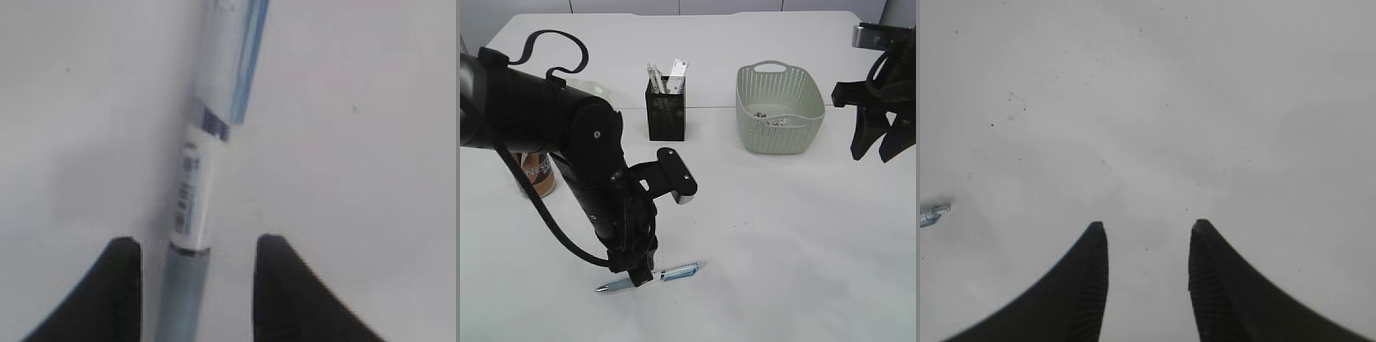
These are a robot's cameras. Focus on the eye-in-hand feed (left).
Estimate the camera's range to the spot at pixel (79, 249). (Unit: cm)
16.6 centimeters.
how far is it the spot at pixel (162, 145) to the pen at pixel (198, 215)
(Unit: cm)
2.1 centimeters.
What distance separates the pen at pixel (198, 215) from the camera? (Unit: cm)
15.7 centimeters.
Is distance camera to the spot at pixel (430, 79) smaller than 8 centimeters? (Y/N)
N.
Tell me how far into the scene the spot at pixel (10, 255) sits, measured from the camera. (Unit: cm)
16.5 centimeters.
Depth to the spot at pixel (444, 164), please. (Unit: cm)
16.8 centimeters.
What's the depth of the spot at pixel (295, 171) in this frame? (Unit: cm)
16.5 centimeters.
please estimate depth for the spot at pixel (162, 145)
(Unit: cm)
16.0 centimeters.
